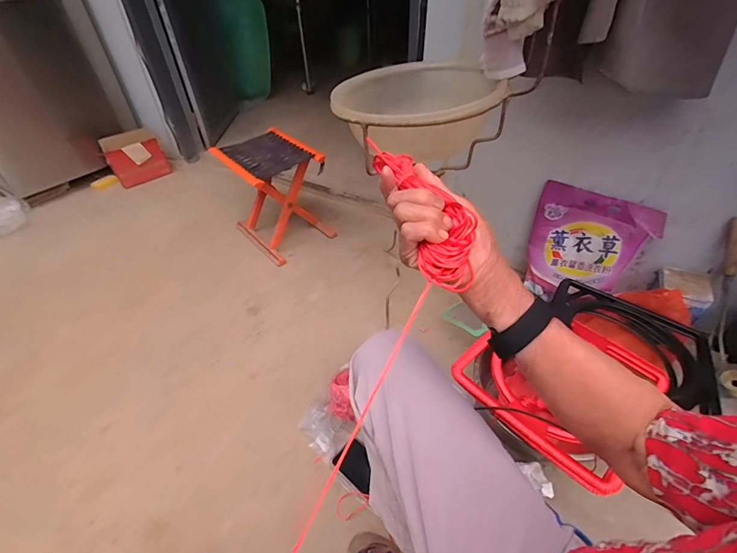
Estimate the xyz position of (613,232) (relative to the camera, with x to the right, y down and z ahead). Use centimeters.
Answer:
(61.3, -10.8, 90.7)

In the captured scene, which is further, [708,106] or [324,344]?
[324,344]

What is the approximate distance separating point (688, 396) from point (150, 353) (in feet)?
4.31

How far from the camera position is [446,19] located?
1.19 metres

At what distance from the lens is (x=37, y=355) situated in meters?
1.07

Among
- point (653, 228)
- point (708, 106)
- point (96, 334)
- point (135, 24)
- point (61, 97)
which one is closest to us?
point (708, 106)

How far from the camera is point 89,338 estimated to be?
112.6 centimetres

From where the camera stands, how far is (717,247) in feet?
2.84

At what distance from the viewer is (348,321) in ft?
3.48

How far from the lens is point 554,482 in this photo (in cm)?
73.7

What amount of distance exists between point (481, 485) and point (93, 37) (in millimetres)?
2283

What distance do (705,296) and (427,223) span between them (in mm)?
923

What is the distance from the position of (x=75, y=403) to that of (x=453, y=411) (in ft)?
3.24

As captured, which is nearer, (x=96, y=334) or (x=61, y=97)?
(x=96, y=334)

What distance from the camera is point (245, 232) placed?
140.0 centimetres

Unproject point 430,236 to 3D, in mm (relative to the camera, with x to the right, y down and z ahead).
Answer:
(54, -34, 317)

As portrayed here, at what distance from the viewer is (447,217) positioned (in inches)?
13.05

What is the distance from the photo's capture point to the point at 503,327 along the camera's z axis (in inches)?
13.26

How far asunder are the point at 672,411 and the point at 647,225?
730 mm

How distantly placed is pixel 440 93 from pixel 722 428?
845 millimetres

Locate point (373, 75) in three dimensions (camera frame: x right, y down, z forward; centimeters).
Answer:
(1.1, -47.6, 87.4)

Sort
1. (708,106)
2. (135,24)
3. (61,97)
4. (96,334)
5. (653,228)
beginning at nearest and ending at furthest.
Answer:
(708,106) → (653,228) → (96,334) → (135,24) → (61,97)

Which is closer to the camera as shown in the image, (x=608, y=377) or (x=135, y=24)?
(x=608, y=377)
